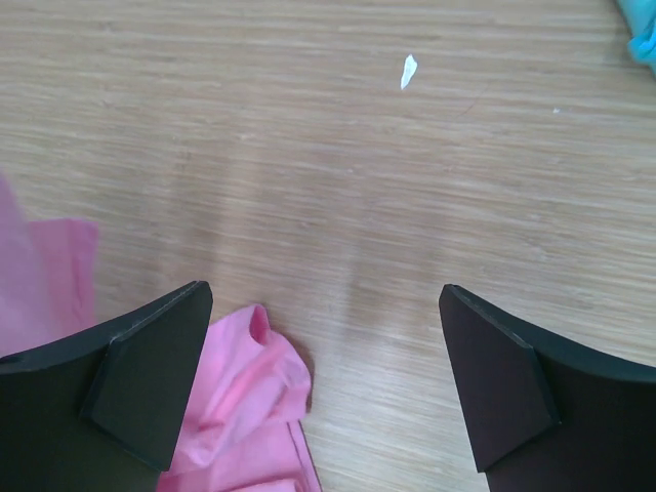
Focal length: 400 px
pixel (x=563, y=108) depth from viewpoint:
29.7 cm
depth of pixel (x=265, y=179):
34.3 cm
pixel (x=153, y=364) z-depth:
10.4 cm
pixel (x=153, y=364) / pixel (x=563, y=108) distance:
32.2 cm
pixel (x=235, y=59) depth from viewpoint:
36.5 cm
closer to camera (pixel (x=382, y=35) vs pixel (x=478, y=393)):
pixel (x=478, y=393)
